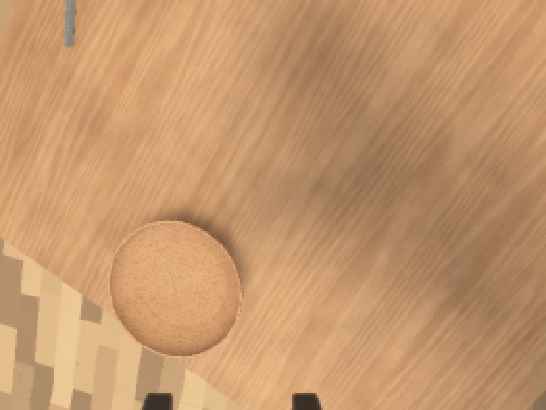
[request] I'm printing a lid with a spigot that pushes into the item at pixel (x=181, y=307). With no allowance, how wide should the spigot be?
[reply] 85 millimetres
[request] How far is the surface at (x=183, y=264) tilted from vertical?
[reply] 90°
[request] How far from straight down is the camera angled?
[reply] 13°
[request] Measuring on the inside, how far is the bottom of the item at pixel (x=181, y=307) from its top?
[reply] 17 millimetres
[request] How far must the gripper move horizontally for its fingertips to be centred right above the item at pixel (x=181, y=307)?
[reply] 88 millimetres
